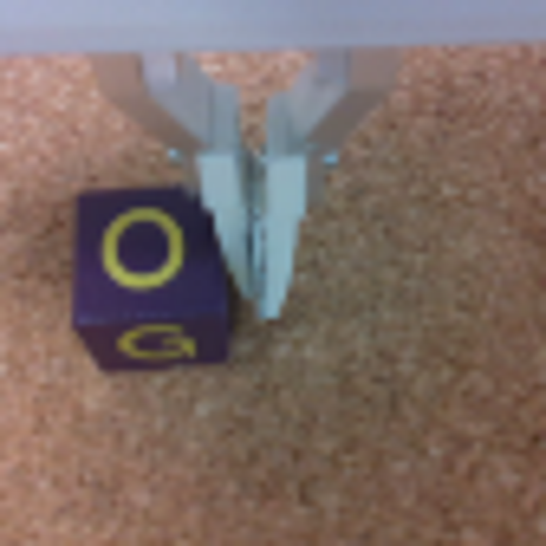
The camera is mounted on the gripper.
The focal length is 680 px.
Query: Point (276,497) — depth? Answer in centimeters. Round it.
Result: 17 cm
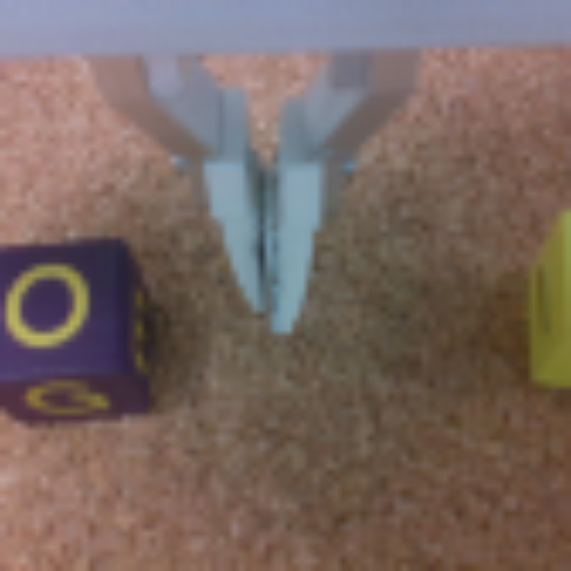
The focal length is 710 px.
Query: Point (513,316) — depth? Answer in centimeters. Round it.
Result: 20 cm
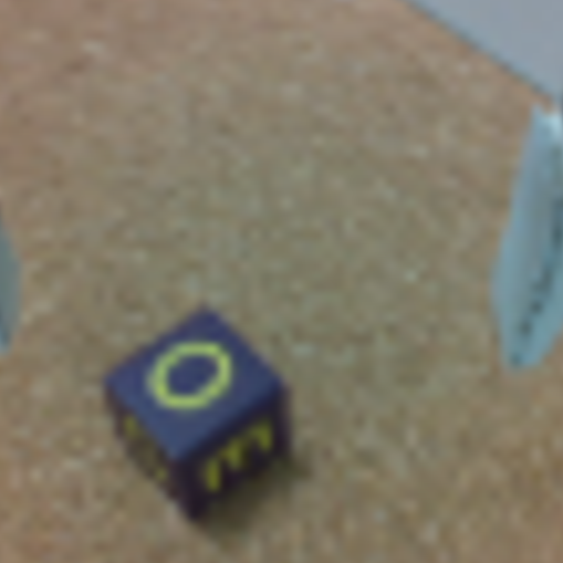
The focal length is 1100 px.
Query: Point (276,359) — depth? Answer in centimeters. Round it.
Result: 32 cm
